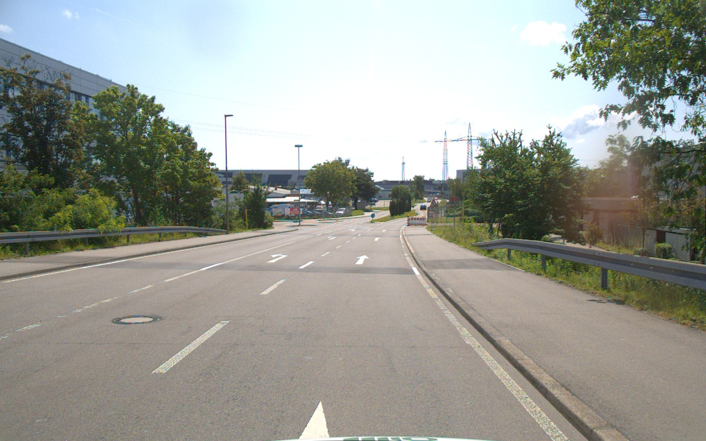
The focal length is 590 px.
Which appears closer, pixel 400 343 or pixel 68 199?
pixel 400 343

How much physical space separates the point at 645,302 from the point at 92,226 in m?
22.5

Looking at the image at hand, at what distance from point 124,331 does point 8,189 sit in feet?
58.6

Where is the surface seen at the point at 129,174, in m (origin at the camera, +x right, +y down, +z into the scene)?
(-12.54, -2.22, 32.45)

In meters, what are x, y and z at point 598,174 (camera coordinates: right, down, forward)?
(5.68, -0.96, 14.08)

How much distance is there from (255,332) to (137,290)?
5091mm

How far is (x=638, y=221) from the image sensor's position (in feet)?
138

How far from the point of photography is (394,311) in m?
9.69

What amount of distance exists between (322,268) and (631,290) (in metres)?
9.20

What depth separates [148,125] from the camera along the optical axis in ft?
113

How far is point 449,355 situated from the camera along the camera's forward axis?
659cm

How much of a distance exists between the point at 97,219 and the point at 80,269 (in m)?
8.85

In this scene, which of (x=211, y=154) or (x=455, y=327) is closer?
(x=455, y=327)

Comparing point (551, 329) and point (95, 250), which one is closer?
point (551, 329)

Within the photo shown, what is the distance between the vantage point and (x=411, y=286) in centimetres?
1325

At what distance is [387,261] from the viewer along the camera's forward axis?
20881 millimetres

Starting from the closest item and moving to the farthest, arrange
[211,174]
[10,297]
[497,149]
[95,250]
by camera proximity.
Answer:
[10,297]
[95,250]
[497,149]
[211,174]

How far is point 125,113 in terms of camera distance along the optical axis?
3392 centimetres

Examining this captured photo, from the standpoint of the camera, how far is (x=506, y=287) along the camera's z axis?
11.9 metres

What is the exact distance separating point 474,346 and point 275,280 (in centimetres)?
768

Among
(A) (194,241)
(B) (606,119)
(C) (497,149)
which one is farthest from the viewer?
(C) (497,149)

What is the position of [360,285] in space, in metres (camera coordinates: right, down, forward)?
(0.03, 1.46, 13.17)

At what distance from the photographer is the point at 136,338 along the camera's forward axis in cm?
725
